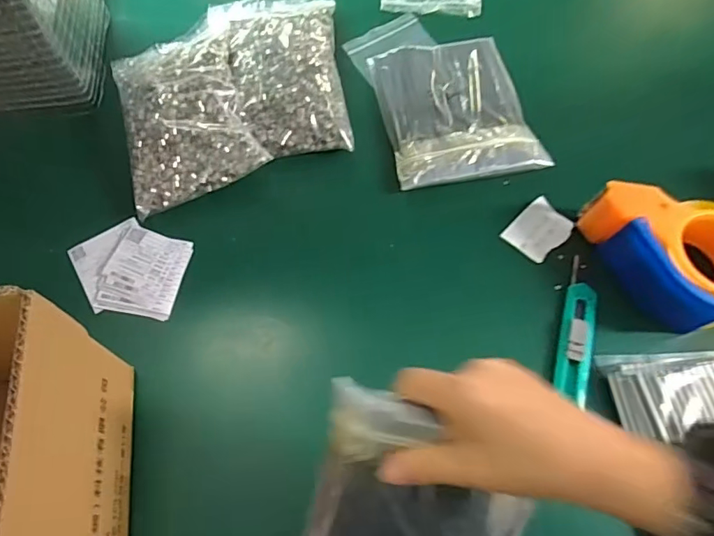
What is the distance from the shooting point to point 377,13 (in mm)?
643

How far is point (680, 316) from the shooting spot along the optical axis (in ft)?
1.559

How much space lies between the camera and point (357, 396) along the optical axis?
0.298m

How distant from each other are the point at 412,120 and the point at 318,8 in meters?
0.190

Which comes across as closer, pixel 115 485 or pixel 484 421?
pixel 484 421

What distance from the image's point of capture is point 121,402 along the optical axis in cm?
38.0

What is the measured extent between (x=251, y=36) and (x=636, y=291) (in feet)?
1.565

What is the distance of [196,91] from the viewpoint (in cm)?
51.0

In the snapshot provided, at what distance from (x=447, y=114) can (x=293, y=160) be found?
17.1cm

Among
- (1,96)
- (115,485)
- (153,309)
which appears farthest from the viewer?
(1,96)

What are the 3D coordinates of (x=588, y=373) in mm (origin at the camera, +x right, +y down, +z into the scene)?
(193, 91, 466)

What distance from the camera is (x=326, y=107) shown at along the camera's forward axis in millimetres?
535

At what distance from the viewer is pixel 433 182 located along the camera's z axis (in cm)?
52.5

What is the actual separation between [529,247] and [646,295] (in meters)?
0.103

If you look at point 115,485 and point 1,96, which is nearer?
point 115,485

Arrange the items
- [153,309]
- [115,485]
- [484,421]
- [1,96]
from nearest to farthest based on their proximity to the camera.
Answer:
[484,421] → [115,485] → [153,309] → [1,96]

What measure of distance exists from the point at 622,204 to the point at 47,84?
0.598 meters

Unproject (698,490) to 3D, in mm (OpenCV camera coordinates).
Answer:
(142, 95, 239)

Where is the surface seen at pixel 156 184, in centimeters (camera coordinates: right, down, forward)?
(-20.8, -8.7, 48.6)

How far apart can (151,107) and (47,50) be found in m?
0.120

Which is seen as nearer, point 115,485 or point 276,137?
point 115,485

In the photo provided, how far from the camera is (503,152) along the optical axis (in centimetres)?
53.8

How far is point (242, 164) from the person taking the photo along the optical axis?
0.498 m
